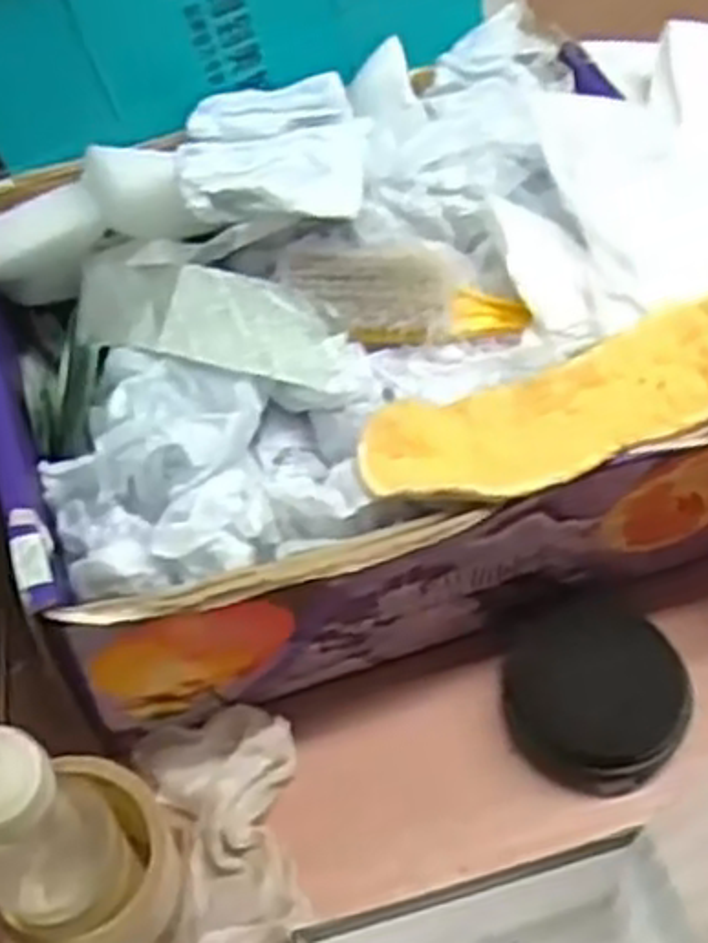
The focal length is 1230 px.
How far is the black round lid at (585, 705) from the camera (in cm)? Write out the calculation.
Opposite edges: (600, 591), (600, 796)
True span ≈ 10.7 cm
Apparent span = 796 - 591 = 205 px
Distance from the camera = focal length × true span / apparent span = 1230 × 10.7 / 205 = 64.2 cm
